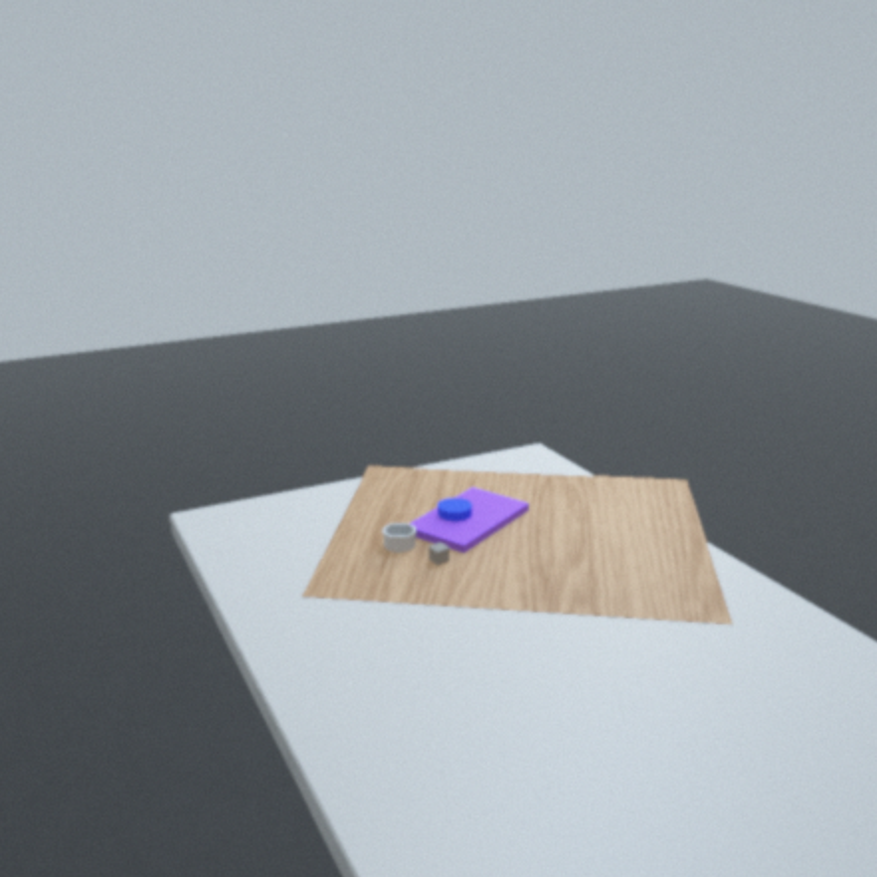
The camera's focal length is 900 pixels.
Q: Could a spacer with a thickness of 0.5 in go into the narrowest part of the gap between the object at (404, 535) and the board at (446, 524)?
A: No.
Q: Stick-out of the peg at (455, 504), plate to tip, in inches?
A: About 0.5 in.
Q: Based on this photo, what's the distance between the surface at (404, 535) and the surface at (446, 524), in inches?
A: About 2.8 in.
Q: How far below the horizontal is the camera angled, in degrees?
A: About 21 degrees.
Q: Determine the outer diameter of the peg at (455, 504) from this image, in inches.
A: About 1.7 in.
